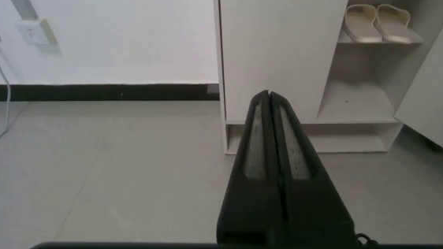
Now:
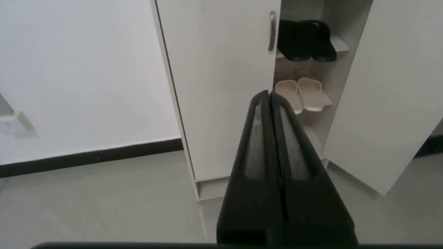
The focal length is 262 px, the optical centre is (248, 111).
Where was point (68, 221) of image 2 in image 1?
[77, 153]
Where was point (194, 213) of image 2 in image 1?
[219, 167]
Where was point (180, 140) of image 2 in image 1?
[214, 87]
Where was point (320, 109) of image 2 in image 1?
[409, 41]
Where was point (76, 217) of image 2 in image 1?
[86, 150]
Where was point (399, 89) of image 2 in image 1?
out of view
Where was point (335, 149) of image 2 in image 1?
[419, 106]
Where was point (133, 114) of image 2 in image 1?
[165, 42]
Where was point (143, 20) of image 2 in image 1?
out of view
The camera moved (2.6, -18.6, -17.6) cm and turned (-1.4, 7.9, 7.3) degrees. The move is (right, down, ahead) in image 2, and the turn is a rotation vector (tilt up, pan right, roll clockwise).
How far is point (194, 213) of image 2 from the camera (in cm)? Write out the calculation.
Match in image 1: (219, 167)
Lens distortion: small
Corrected for the turn = (219, 167) rotated by (1.4, -7.9, -7.3) degrees = (189, 167)
Disparity in y = 167 − 213 = -46 px
Pixels from centre = 167 − 111 = 56 px
Depth = (focal length × move down − pixels from centre × move ahead) ÷ disparity = (262 × (-18.6) − 56 × (-17.6)) ÷ (-46) = (-4873.2 − (-985.6)) ÷ (-46) = -3887.6 ÷ (-46) = 84.5 cm
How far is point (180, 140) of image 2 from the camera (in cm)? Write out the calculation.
Match in image 1: (214, 87)
Lens distortion: small
Corrected for the turn = (214, 87) rotated by (1.4, -7.9, -7.3) degrees = (173, 87)
Disparity in y = 87 − 140 = -53 px
Pixels from centre = 87 − 111 = -24 px
Depth = (focal length × move down − pixels from centre × move ahead) ÷ disparity = (262 × (-18.6) − (-24) × (-17.6)) ÷ (-53) = (-4873.2 − 422.4) ÷ (-53) = -5295.6 ÷ (-53) = 99.9 cm
